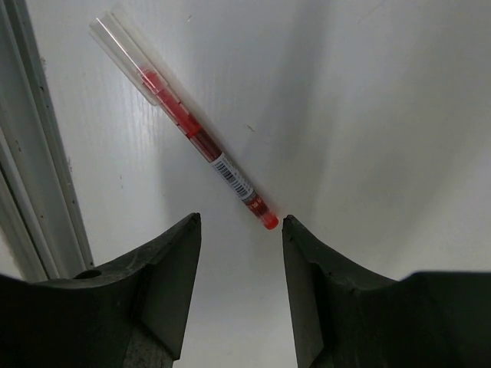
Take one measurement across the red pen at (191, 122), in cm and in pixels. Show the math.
Real size ≈ 14.2 cm
Endpoints: (101, 17), (278, 223)
Size in the image = √((278 - 101)² + (223 - 17)²) = 272 px
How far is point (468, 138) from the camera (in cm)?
14.9
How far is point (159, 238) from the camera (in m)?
0.109
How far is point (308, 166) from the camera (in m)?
0.168
